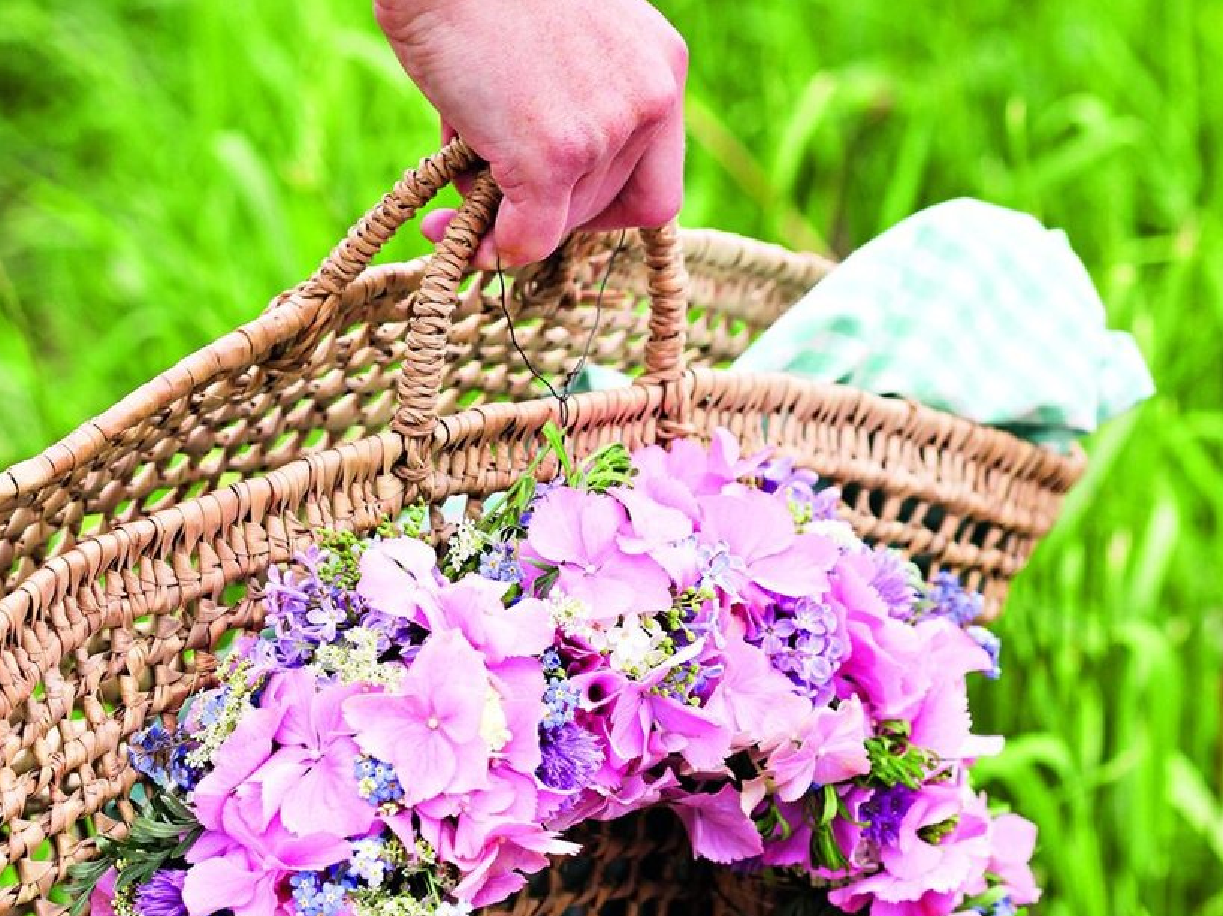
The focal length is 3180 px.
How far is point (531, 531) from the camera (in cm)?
79.7
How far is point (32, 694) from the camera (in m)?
0.758
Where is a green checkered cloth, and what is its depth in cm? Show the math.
Pixel: (965, 327)
Opposite edges: (597, 371), (1141, 353)
Size in pixels = √((1141 - 597)² + (371 - 353)²) = 544 px
True size ≈ 16.5 cm
Distance from the camera = focal length × true size / size in pixels = 3180 × 16.5 / 544 = 96.5 cm
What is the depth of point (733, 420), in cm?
88.3
